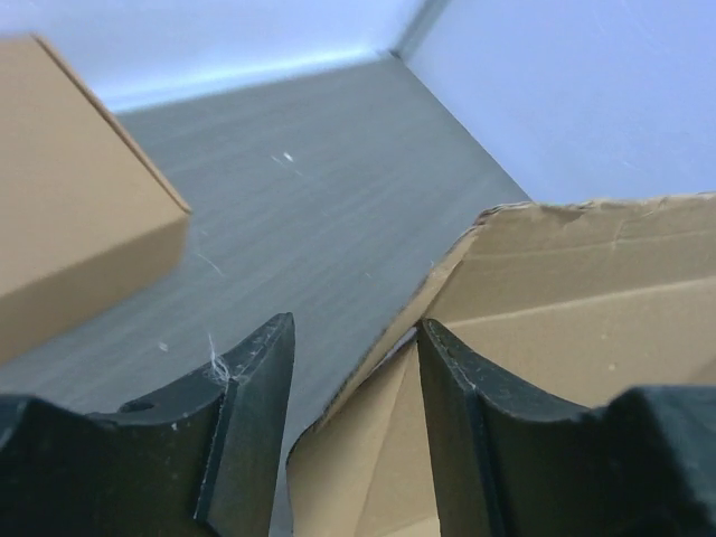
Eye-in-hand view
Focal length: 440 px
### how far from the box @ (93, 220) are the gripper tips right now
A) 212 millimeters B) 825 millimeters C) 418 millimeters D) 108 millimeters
A)

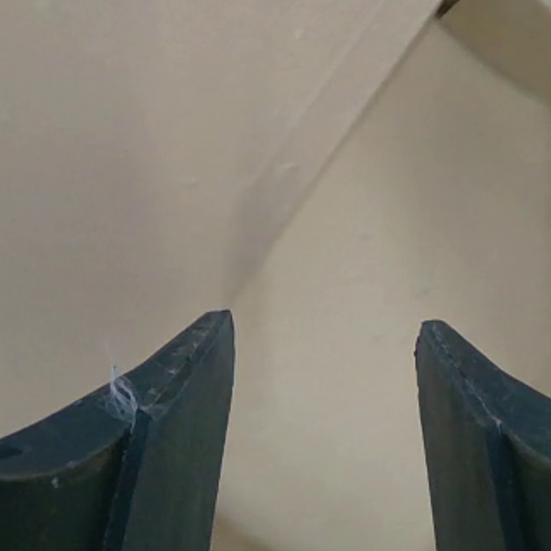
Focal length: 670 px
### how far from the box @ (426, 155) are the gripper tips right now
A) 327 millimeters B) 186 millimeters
B)

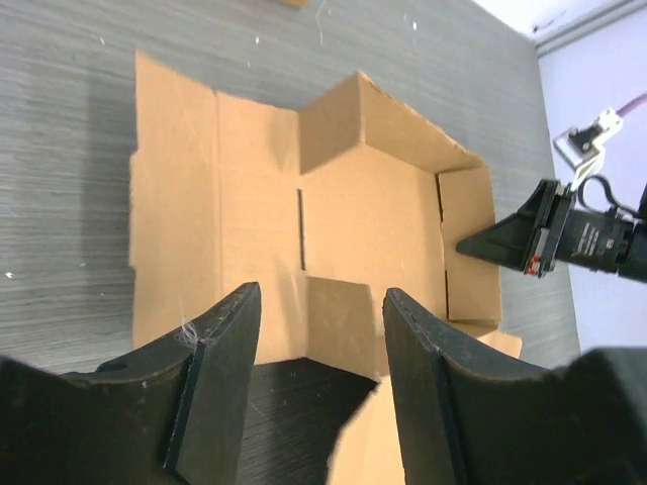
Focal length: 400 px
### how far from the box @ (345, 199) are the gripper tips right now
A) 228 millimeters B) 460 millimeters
A)

